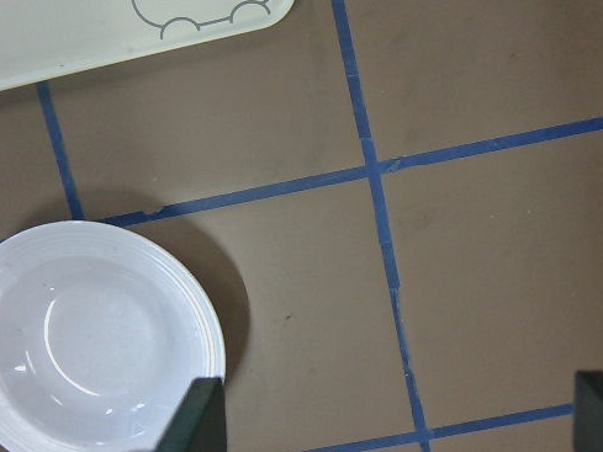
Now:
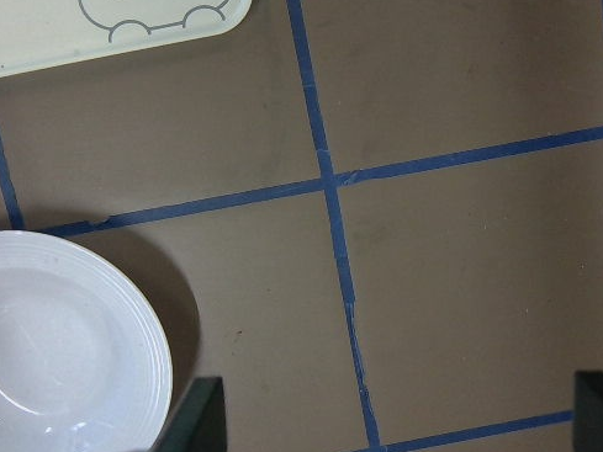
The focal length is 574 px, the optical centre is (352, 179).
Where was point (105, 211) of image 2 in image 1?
[159, 201]
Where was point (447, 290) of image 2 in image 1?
[491, 274]
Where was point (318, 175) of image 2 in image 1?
[363, 163]
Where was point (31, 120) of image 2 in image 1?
[89, 115]
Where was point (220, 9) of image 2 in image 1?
[265, 3]
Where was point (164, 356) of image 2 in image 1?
[217, 340]
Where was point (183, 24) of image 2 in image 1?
[230, 19]
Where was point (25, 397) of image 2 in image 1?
[87, 380]
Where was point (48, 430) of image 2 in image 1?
[109, 411]
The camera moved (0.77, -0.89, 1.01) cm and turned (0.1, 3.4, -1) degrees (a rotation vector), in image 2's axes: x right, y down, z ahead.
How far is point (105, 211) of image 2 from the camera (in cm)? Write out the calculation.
In image 1: (159, 201)
Lens distortion: small
Without the rotation = (159, 201) rotated by (-0.1, -3.4, 1) degrees = (120, 199)
Parallax in x = 120 - 105 = 15 px
Pixels from centre = 120 - 352 = -232 px
Depth = (focal length × move right - pixels from centre × move ahead) / parallax = (574 × 0.77 - (-232) × 1.01) / 15 = (441.98 - (-234.32)) / 15 = 676.3 / 15 = 45.1 cm
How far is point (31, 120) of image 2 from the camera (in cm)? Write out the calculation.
In image 1: (89, 115)
Lens distortion: small
Without the rotation = (89, 115) rotated by (-0.1, -3.4, 1) degrees = (48, 109)
Parallax in x = 48 - 31 = 17 px
Pixels from centre = 48 - 352 = -304 px
Depth = (focal length × move right - pixels from centre × move ahead) / parallax = (574 × 0.77 - (-304) × 1.01) / 17 = (441.98 - (-307.04)) / 17 = 749.02 / 17 = 44.1 cm
